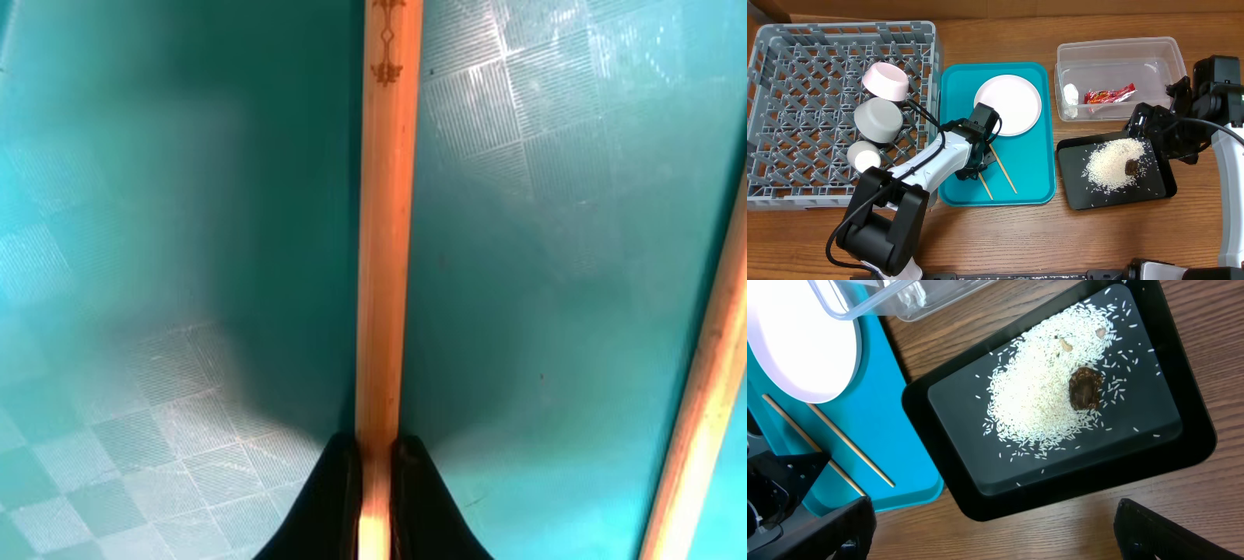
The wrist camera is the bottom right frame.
- How much does the wrist need to advance for the fingertips to be even with the black tray seen at (1205, 436)? Roughly is fine. Spell it out.
- thirteen centimetres
- The black tray seen at (1205, 436) on the left side of the tool? Write 1 for yes and 0 for no.
- 0
